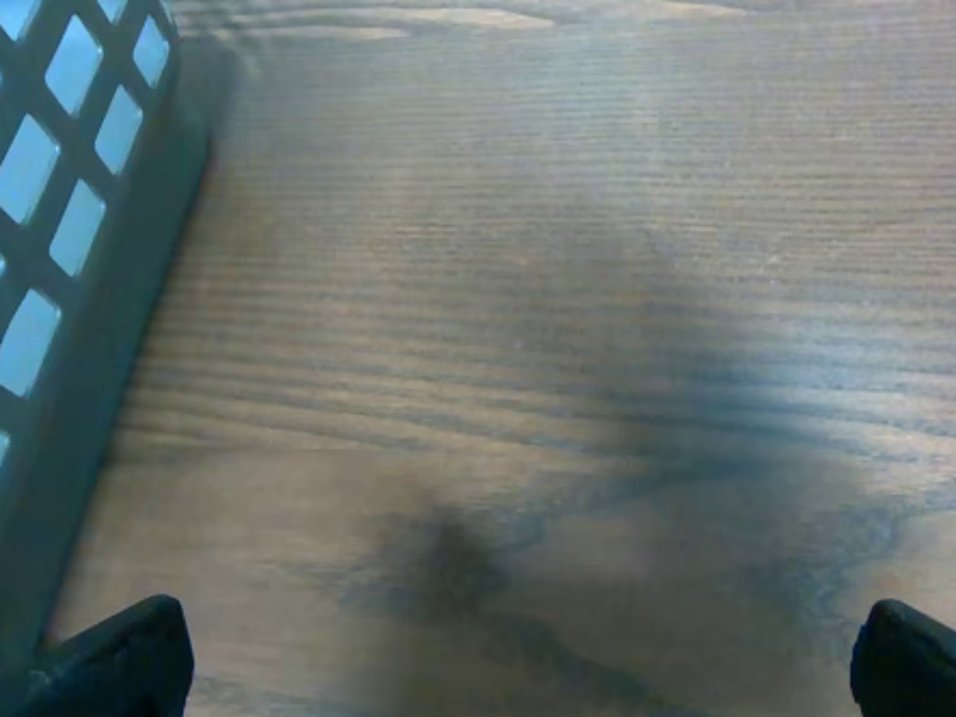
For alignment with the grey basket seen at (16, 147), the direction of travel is left.
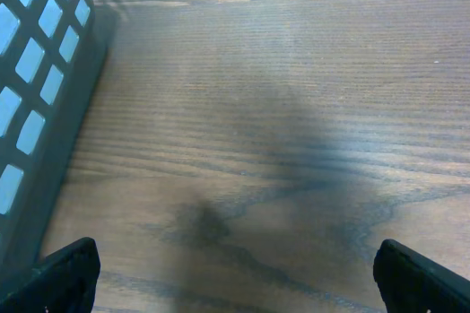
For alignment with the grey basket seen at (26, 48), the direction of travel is left.
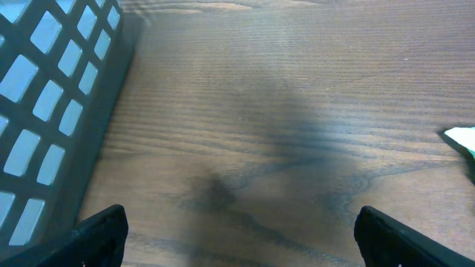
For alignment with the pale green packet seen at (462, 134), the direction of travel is right.
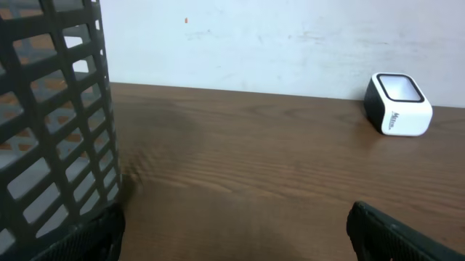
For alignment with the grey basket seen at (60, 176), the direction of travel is left.
